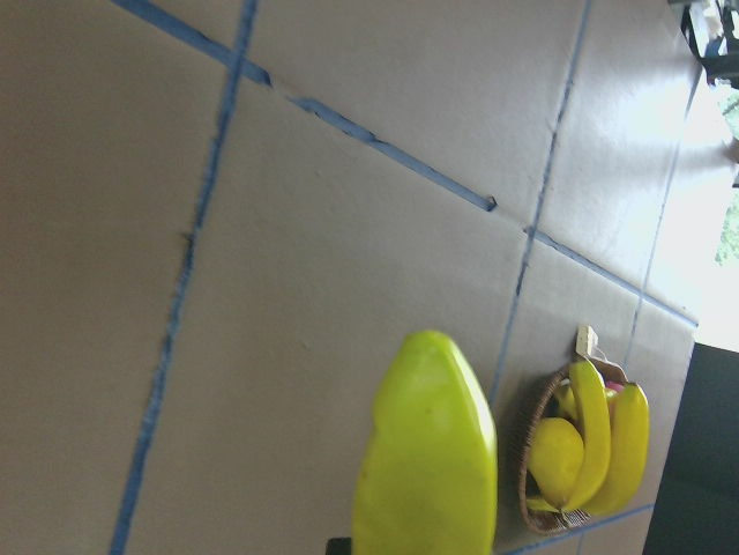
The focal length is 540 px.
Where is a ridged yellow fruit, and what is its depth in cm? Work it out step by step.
Position in the image: (427, 485)
Endpoints: (368, 443), (495, 443)
Size in pixels = 495 - 368 = 127 px
True size ≈ 3.0 cm
Distance from the camera = focal length * true size / size in pixels = 540 * 3.0 / 127 = 12.8 cm
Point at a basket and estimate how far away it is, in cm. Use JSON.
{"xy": [545, 523], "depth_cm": 63.8}
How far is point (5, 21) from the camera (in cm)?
24.1
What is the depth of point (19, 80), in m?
0.249
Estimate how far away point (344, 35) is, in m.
0.376
